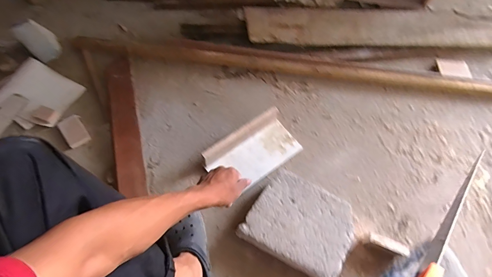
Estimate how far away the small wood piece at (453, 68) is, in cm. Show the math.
Edge pixels: (436, 66), (469, 69)
Actual size ≈ 12.0 cm
Apparent size = √((469 − 436)² + (69 − 66)²) = 33 px
Focal length ≈ 300 px
Distance = focal length × actual size / apparent size = 300 × 12.0 / 33 = 109.1 cm
